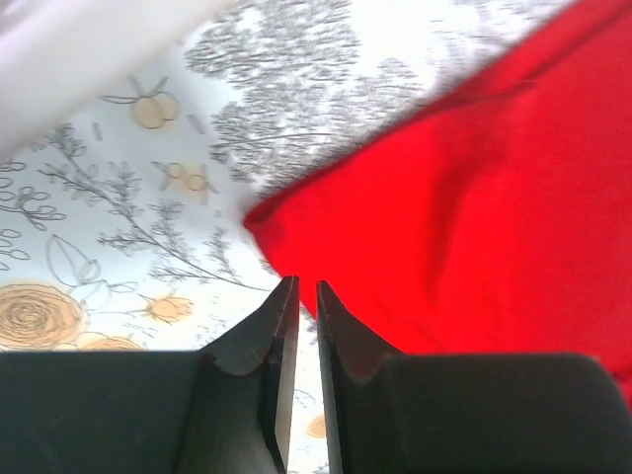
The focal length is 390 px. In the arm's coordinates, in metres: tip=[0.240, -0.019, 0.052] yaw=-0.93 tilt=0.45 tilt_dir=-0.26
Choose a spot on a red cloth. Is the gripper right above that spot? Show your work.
Red cloth: at (472, 232)
Spot straight below the gripper: (279, 239)
Error right in the image ~ 0.106 m
Error up in the image ~ -0.015 m
Image right, in the arm's axes = (cos(yaw), sin(yaw)) = (cos(-0.93), sin(-0.93)) = (0.598, -0.802)
Image up, in the arm's axes = (-sin(yaw), cos(yaw)) = (0.802, 0.598)
Move = error right * image right + error up * image up = 0.106 * (0.598, -0.802) + (-0.015) * (0.802, 0.598) = (0.051, -0.094) m
New position = tip + move = (0.240, -0.019) + (0.051, -0.094) = (0.291, -0.113) m
Length of the move = sqrt(0.051**2 + (-0.094)**2) = 0.107 m
Lined up (within 0.02 m)? 0.107 >= 0.02, so no
